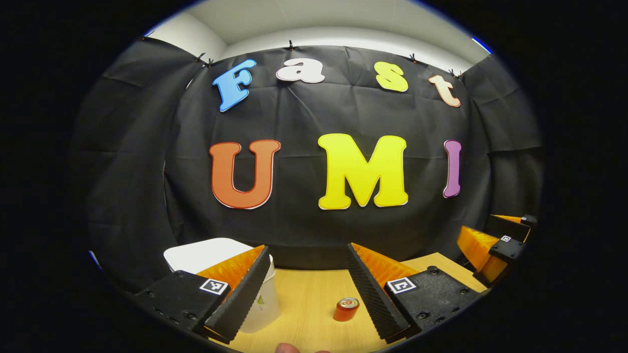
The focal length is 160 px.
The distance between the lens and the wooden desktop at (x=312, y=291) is 0.449 meters.
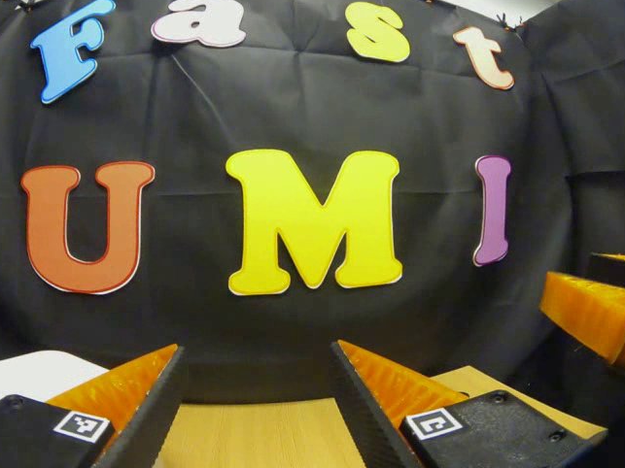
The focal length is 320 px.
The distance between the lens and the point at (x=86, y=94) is 0.501 meters.
